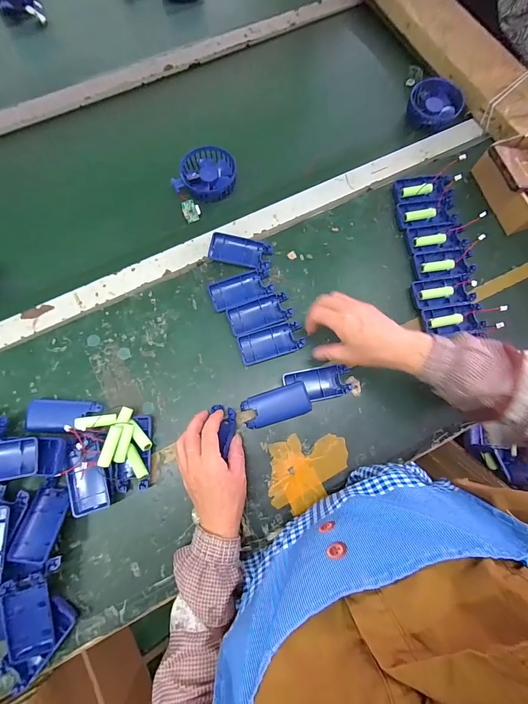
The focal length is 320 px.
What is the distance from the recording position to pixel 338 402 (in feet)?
1.518

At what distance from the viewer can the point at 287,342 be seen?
1.578 ft

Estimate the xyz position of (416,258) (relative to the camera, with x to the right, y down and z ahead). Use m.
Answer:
(0.238, -0.146, 0.505)

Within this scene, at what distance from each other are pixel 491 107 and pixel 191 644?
0.847 metres

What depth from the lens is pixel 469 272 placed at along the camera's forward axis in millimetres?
501

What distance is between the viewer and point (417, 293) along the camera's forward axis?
48.9 centimetres

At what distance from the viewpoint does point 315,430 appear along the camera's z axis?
455 millimetres

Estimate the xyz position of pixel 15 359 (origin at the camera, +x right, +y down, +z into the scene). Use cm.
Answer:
(-35.5, 1.1, 46.3)

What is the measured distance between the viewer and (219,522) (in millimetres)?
374

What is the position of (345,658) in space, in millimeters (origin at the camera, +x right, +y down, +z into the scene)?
(50, 189, 200)

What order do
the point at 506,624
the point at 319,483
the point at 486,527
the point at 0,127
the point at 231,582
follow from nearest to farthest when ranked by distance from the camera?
the point at 506,624 → the point at 486,527 → the point at 231,582 → the point at 319,483 → the point at 0,127

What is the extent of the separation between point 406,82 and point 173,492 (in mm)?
803

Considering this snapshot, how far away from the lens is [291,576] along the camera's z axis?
0.265 metres

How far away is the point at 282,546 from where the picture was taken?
1.050 feet

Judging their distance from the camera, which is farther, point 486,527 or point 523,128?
point 523,128

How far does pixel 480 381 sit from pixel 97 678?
0.642 m

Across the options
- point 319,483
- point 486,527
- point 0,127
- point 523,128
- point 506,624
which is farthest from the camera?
point 0,127

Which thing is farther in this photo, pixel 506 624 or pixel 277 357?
pixel 277 357

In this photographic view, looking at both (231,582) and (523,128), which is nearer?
(231,582)

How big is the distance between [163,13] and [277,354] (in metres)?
0.844

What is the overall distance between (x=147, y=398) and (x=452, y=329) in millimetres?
460

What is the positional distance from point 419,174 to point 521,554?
561mm

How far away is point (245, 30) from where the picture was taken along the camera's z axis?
2.062ft
